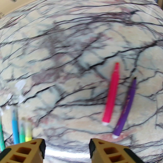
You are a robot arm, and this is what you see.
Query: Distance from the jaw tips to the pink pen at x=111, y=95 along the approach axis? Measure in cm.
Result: About 9.1 centimeters.
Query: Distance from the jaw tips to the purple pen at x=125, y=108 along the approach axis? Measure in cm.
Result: About 7.0 centimeters.
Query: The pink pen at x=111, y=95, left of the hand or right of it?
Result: Right.
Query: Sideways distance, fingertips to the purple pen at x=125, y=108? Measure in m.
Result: Right: 0.103 meters.
